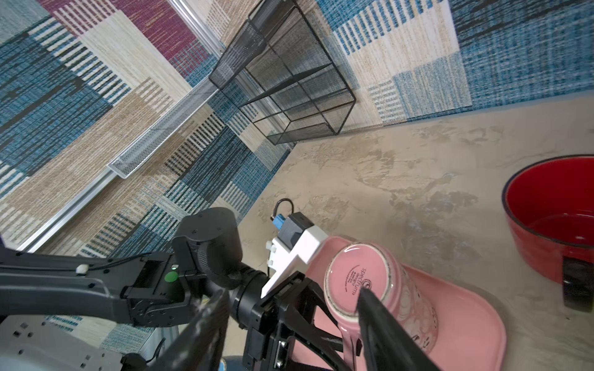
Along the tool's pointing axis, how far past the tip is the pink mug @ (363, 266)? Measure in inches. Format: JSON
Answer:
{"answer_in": 3.8}
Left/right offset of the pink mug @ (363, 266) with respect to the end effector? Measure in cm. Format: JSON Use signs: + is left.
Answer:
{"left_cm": -7.6}
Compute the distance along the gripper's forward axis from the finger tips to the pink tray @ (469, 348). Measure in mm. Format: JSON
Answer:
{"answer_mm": 57}
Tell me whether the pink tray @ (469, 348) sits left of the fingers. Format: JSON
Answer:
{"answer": false}
